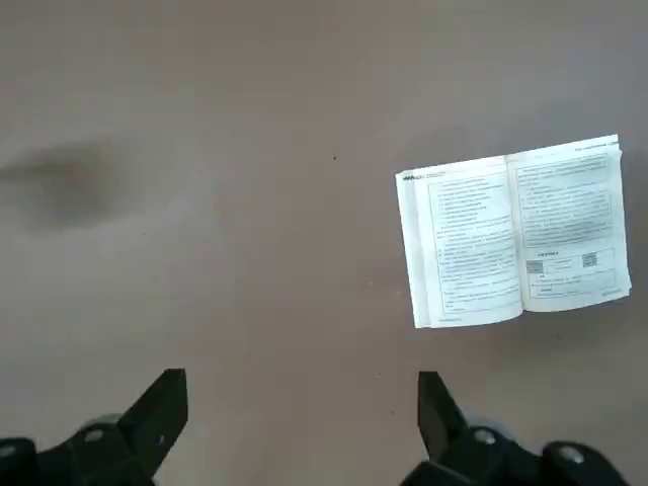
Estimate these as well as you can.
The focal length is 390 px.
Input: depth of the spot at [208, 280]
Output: It's 0.587 meters away.
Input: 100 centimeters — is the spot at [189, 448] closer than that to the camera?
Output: Yes.
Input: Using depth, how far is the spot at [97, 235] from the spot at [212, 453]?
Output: ~0.381 meters
